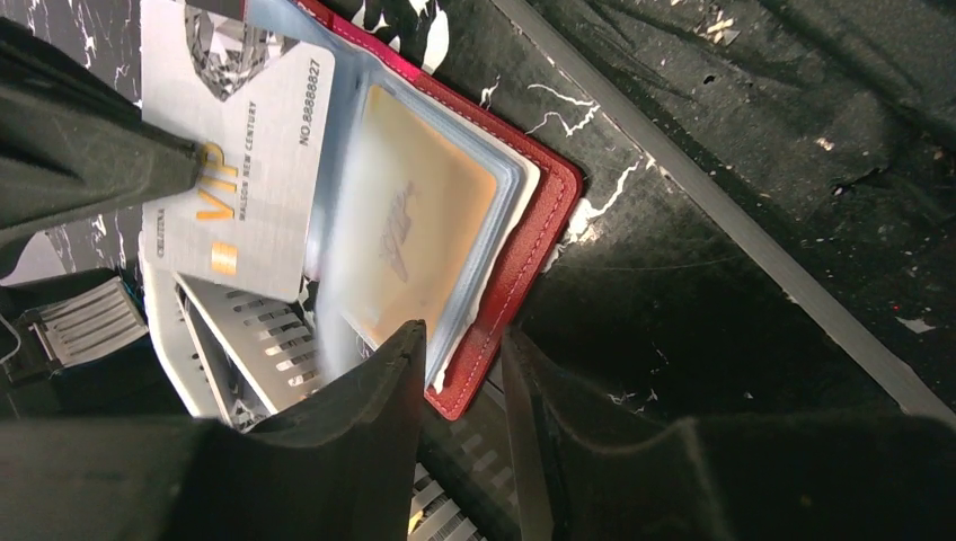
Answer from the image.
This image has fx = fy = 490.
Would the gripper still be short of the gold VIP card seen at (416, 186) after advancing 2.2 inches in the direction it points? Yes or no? No.
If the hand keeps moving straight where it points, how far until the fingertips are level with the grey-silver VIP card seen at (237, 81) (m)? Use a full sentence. Projected onto the approach axis, the distance from the fingertips to the grey-silver VIP card seen at (237, 81) comes to 0.049 meters.
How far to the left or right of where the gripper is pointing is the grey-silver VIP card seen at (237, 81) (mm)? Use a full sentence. The lateral shift required before the jaws line up with the grey-silver VIP card seen at (237, 81) is 64 millimeters to the left.
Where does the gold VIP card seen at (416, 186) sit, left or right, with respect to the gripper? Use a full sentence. From the hand's current position, the gold VIP card seen at (416, 186) is to the left.
